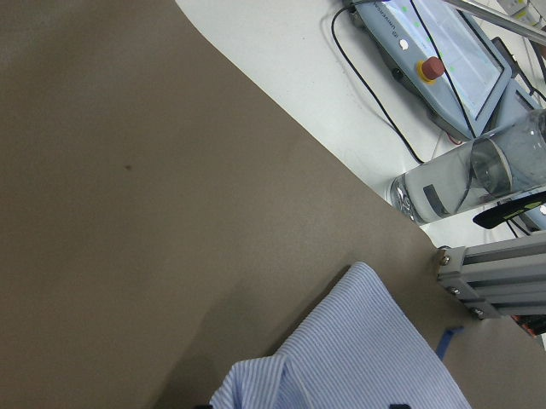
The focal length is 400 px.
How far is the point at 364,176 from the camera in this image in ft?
1.592

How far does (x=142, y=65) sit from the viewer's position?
262mm

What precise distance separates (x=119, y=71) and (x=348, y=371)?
25.2cm

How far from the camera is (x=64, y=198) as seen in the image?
0.218 m

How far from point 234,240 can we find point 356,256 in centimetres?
10.5

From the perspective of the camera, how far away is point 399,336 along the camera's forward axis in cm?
29.3

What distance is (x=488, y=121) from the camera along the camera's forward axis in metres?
0.629

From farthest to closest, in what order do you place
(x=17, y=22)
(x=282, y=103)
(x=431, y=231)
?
(x=431, y=231) > (x=282, y=103) > (x=17, y=22)

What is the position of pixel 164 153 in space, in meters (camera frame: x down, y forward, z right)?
(-0.034, 0.254, -0.070)

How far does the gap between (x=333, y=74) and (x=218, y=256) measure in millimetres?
338

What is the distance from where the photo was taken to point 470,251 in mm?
330

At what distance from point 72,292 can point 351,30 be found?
49.3cm

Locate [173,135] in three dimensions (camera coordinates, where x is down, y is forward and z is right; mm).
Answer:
(-47, 260, -65)

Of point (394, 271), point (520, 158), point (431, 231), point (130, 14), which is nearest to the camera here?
point (130, 14)

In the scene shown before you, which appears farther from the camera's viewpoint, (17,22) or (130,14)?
(130,14)

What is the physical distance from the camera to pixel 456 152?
426mm

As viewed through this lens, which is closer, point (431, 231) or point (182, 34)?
point (182, 34)

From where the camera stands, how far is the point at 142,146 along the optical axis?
248 mm

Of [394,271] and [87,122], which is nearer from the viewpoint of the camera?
[87,122]

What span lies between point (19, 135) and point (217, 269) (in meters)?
0.134

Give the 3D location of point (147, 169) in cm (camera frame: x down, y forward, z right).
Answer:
(-2.3, 24.6, -7.8)

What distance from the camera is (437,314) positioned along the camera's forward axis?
0.336m

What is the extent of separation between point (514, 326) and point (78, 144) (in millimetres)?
409
